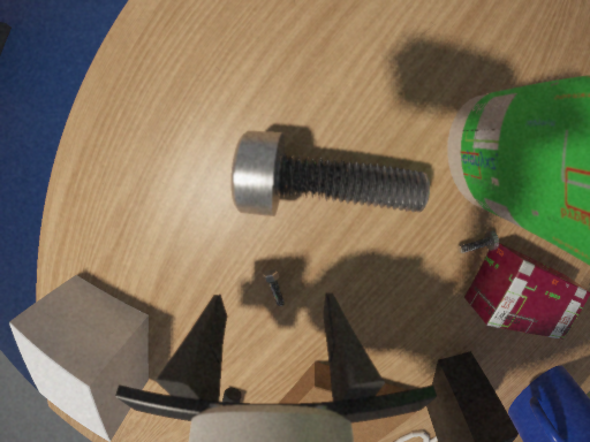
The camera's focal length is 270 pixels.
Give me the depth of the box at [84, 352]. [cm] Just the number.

11.7

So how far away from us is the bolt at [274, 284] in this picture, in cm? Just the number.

15.1

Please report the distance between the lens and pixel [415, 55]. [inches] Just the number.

4.6

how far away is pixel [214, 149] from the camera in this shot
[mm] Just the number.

138

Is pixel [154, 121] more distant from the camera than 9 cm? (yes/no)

Yes.

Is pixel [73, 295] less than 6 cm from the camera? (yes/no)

No.

